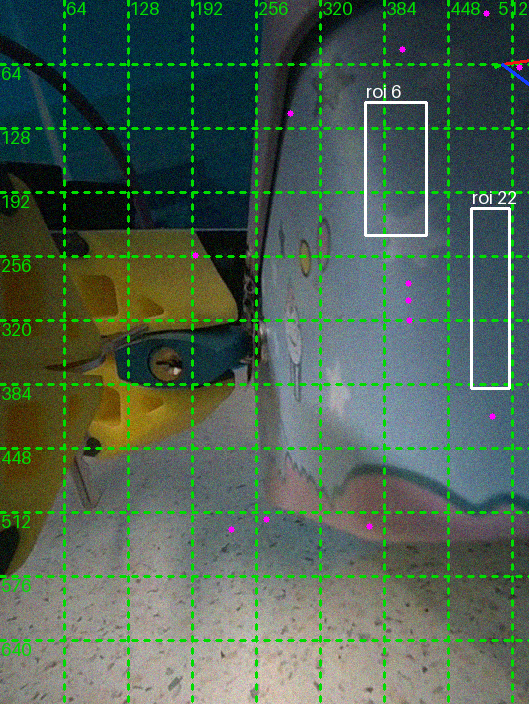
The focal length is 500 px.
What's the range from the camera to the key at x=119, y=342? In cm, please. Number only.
11.5

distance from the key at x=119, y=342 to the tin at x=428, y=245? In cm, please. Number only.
8.1

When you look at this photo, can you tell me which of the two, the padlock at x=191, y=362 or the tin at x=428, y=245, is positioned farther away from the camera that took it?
padlock

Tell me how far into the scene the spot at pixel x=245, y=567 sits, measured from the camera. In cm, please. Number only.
19.8

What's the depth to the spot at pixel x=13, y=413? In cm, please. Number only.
7.2

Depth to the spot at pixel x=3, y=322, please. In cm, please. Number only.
6.1

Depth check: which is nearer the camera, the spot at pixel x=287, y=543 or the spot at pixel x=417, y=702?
spot at pixel x=417, y=702

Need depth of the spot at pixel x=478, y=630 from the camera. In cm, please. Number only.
13.8

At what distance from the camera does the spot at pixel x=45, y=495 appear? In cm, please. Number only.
6.9

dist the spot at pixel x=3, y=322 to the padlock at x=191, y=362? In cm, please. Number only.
5.2

